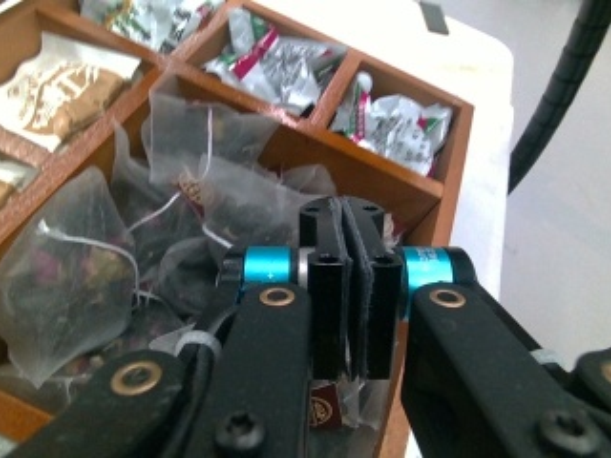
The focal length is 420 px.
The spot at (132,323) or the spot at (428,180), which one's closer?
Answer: the spot at (132,323)
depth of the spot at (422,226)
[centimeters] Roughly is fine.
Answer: around 17 centimeters
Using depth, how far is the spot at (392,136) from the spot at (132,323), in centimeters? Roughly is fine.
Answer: around 12 centimeters
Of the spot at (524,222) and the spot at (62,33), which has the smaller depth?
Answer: the spot at (62,33)
